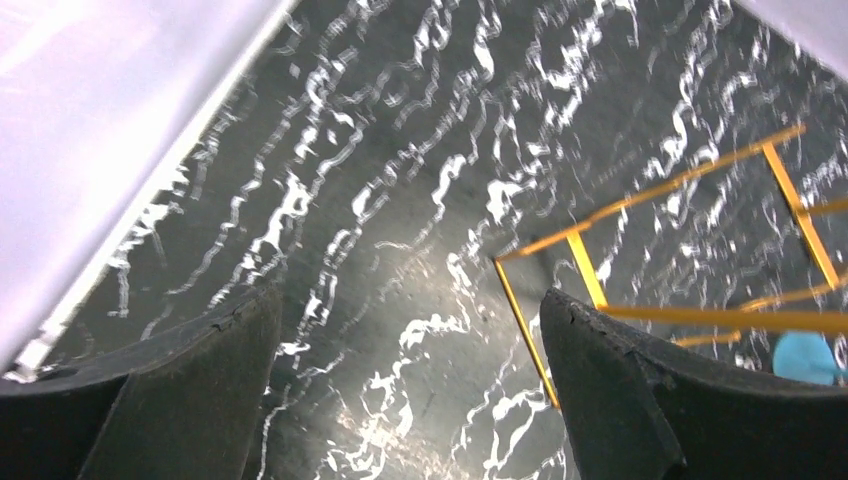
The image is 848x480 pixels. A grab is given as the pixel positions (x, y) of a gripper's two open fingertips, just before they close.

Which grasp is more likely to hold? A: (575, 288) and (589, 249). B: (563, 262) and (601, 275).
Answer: B

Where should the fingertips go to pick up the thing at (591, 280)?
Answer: [[567, 309], [594, 253]]

